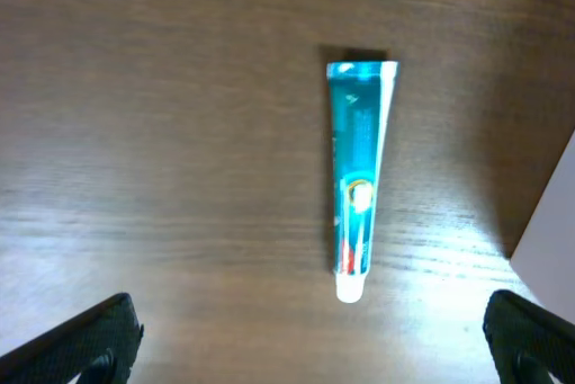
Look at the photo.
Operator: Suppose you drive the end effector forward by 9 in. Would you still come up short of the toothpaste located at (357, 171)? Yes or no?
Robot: No
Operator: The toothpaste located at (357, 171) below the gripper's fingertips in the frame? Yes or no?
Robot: No
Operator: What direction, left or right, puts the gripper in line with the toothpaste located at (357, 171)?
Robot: right
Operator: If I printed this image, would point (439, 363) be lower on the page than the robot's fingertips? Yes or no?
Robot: Yes
